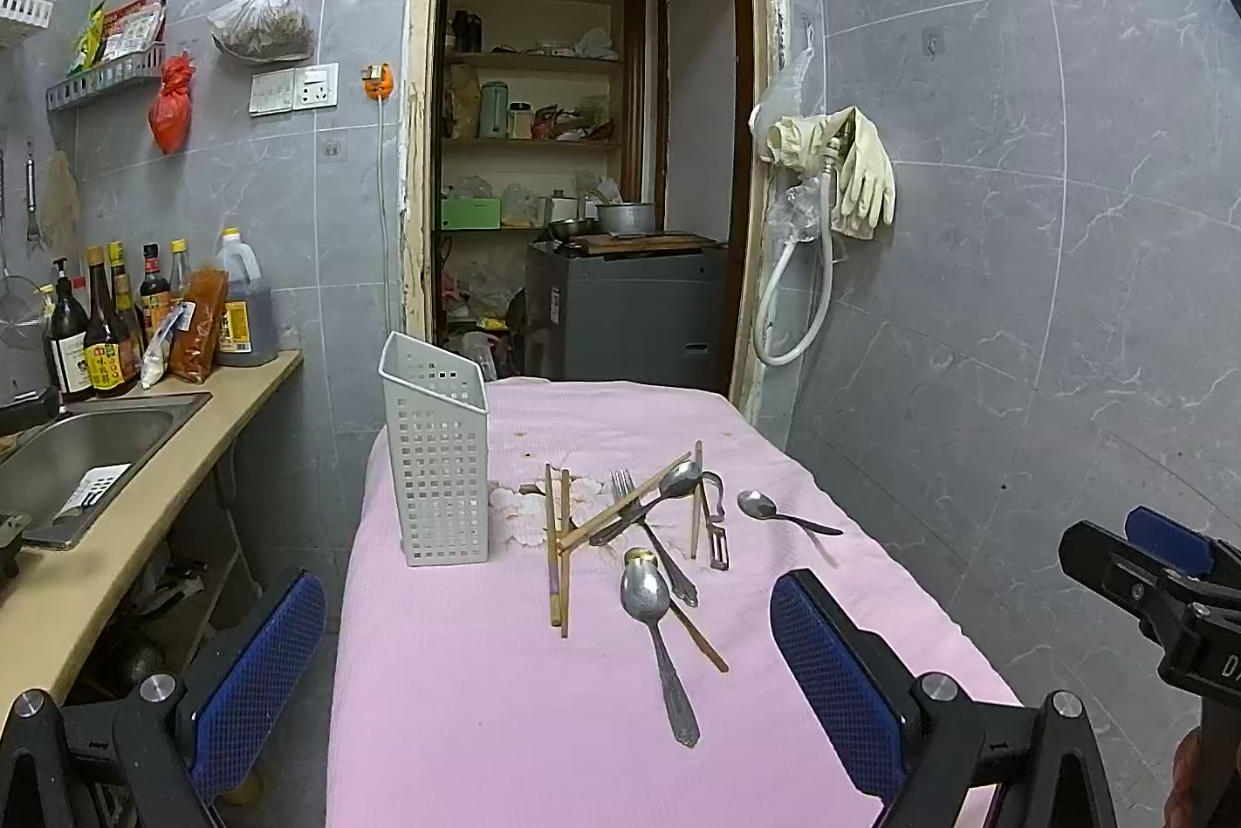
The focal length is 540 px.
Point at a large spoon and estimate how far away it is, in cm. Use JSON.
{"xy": [646, 602], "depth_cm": 37.7}
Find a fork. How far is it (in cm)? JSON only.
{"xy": [622, 483], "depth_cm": 55.8}
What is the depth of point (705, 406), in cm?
76.2
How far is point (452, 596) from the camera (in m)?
0.40
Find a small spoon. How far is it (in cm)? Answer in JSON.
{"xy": [753, 503], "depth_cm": 51.3}
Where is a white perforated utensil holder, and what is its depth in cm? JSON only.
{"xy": [437, 404], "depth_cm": 36.9}
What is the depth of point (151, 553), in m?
0.41
